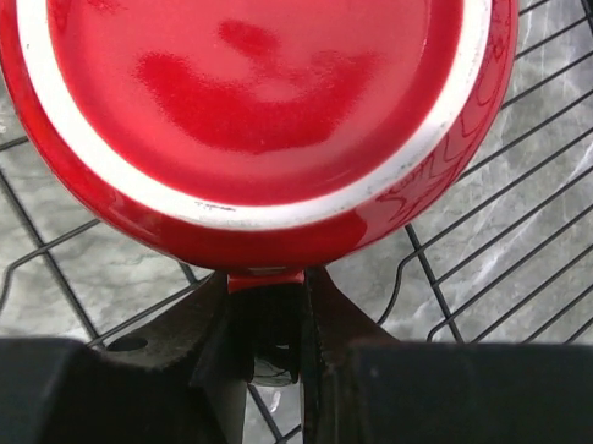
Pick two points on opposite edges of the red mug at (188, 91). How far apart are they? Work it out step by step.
Physical size ~ 8.0 cm
Opposite edges: (9, 91), (504, 91)
Size in pixels = 504 - 9 = 495 px
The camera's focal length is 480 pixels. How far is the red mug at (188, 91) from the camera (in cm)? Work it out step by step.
Depth = focal length * physical size / size in pixels = 480 * 8.0 / 495 = 7.8 cm
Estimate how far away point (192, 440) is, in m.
0.063
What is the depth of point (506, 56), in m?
0.081
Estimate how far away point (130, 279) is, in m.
0.182
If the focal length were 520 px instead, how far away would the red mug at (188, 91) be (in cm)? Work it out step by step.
Depth = focal length * physical size / size in pixels = 520 * 8.0 / 495 = 8.4 cm
